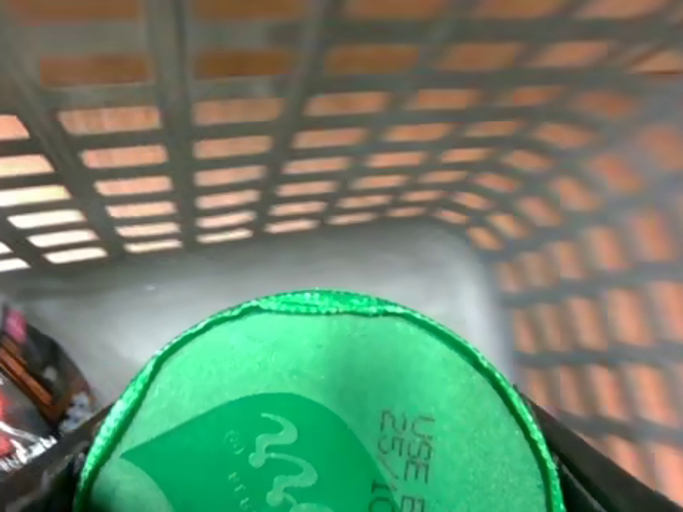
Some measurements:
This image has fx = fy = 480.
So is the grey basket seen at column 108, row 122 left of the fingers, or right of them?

left

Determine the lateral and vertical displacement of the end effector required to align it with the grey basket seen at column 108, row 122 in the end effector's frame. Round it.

6 centimetres to the left and 4 centimetres up

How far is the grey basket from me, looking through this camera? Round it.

14 centimetres

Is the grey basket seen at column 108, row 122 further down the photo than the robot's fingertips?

no

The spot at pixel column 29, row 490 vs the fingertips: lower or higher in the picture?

lower

